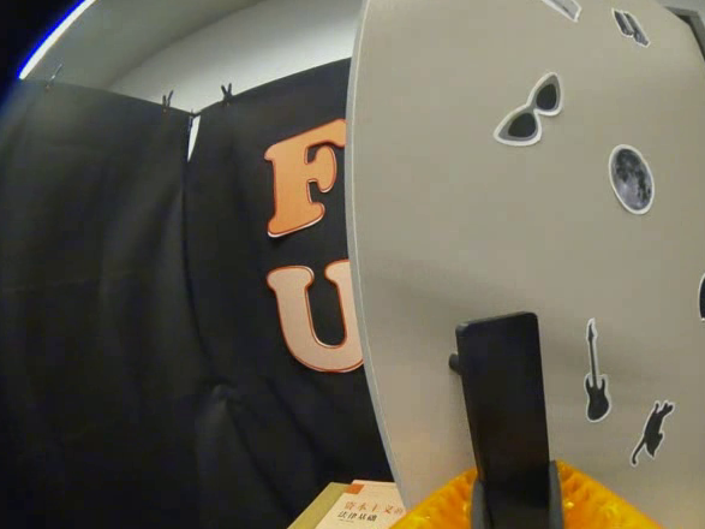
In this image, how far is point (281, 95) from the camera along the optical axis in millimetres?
1091

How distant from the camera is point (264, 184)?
106.8 centimetres

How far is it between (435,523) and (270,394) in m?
1.025

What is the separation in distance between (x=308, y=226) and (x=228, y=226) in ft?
0.940

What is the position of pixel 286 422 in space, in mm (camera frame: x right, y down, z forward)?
(-217, 476, 1013)

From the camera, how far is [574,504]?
86mm

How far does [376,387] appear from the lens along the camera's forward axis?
0.424 feet

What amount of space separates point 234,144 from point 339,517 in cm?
112.2

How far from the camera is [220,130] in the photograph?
1.185m

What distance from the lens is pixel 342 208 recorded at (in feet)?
3.069

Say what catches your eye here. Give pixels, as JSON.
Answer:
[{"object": "grey cabinet door", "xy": [484, 217]}, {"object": "dark door handle", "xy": [501, 420]}]

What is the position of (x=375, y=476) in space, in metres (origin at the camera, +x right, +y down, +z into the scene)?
(0.010, 0.615, 0.891)

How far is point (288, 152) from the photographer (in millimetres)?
1040

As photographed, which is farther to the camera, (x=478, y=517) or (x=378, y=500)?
(x=378, y=500)

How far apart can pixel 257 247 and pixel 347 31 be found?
0.771 meters

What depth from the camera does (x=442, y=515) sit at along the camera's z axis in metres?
0.096

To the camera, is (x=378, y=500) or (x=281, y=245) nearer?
(x=378, y=500)

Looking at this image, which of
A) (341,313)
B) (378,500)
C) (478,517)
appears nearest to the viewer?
(478,517)
